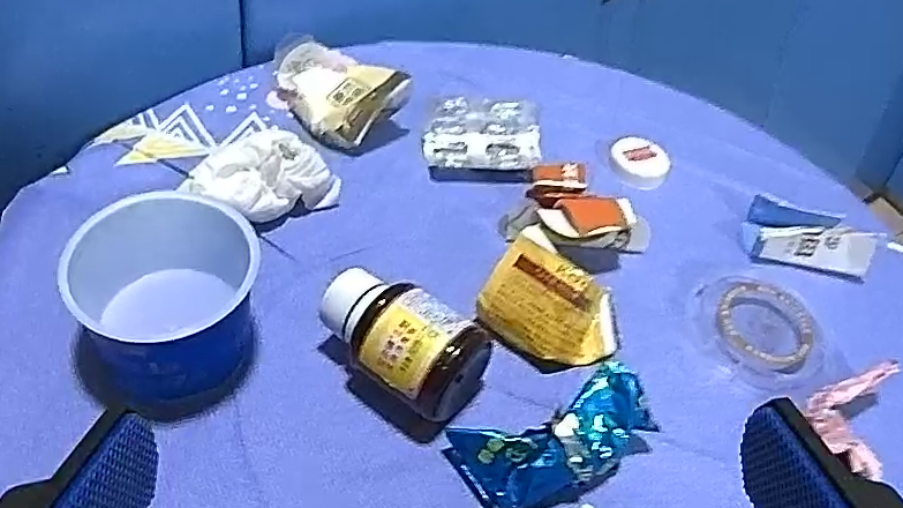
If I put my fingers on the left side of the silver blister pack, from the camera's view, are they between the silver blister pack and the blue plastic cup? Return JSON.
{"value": "yes"}

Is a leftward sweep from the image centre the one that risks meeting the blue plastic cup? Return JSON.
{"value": "yes"}

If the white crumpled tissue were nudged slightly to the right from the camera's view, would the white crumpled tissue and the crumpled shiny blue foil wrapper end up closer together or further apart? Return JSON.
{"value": "closer together"}

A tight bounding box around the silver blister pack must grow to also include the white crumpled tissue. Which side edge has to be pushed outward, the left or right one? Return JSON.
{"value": "left"}

